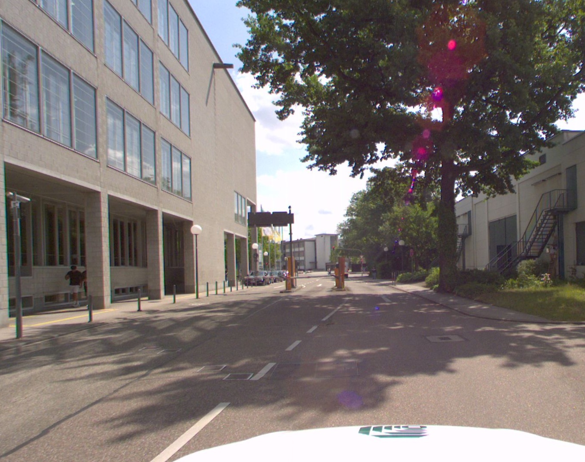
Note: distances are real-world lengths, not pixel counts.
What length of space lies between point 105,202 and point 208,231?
45.0ft

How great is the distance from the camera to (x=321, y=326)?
10433 millimetres

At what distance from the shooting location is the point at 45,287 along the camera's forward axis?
1992cm

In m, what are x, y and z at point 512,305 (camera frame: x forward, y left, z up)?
(12.48, -7.24, -2.38)

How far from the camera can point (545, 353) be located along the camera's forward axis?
19.9 ft

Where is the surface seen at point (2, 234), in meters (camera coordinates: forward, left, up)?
(14.20, 7.99, -0.20)

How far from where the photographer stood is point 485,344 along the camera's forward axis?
7.00 meters

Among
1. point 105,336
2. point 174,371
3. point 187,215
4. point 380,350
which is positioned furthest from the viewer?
point 187,215

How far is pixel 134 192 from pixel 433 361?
1906 cm

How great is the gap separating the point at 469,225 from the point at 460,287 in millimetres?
21318

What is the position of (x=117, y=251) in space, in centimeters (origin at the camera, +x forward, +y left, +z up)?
(2682, 958, -127)

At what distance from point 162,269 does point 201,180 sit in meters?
9.38

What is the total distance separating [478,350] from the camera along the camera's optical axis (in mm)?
6594

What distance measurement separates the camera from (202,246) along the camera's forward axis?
3176 cm

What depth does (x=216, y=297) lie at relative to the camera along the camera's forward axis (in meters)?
25.0

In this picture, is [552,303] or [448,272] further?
[448,272]

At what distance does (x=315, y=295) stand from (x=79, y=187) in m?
10.9

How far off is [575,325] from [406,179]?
55.5 feet

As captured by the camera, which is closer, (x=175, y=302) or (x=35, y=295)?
(x=35, y=295)

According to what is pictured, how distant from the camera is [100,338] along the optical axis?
1109cm

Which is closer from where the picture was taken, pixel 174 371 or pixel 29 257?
pixel 174 371

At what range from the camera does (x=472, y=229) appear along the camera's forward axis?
36773 mm

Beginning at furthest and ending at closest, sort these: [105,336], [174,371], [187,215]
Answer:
[187,215]
[105,336]
[174,371]
